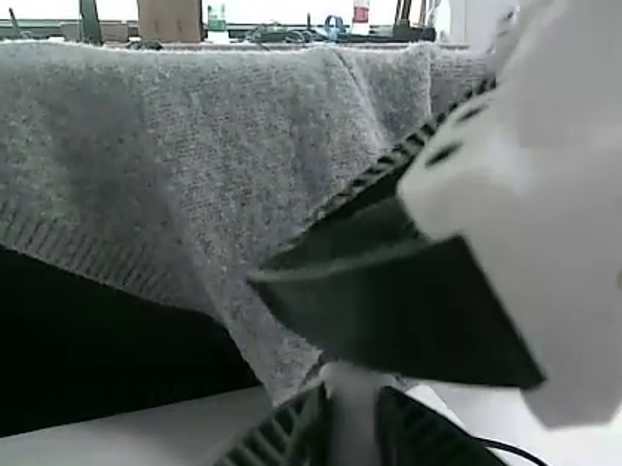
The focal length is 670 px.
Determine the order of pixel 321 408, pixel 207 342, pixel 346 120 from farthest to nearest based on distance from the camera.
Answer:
pixel 207 342
pixel 346 120
pixel 321 408

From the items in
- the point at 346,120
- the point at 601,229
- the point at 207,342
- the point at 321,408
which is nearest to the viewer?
the point at 601,229

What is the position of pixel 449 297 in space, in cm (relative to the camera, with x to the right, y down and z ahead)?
(1.8, 0.8, 8.7)

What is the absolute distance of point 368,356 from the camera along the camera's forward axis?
10.2cm

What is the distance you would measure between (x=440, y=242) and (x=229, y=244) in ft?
1.032

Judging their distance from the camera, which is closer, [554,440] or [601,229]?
[601,229]

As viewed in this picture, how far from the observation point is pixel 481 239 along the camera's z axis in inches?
3.22

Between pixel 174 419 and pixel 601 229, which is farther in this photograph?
pixel 174 419

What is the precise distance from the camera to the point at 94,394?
20.59 inches

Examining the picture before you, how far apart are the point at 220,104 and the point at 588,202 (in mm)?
322

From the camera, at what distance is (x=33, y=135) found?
405 millimetres

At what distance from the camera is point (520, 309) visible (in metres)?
0.084

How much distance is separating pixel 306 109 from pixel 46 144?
0.508 ft

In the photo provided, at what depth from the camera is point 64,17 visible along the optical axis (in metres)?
2.531

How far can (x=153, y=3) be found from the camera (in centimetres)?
235.3

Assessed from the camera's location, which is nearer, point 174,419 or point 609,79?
point 609,79

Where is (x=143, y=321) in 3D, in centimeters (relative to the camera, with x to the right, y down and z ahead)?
(-12.3, 6.5, 50.6)

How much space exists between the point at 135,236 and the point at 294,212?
10.9 cm

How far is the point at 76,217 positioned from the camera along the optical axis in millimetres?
424

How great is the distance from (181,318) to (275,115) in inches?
7.71

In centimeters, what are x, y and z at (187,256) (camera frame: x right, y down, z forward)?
(-7.3, 1.4, 41.0)

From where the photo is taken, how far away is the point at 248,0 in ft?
8.743

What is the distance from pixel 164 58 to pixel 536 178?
0.336 meters
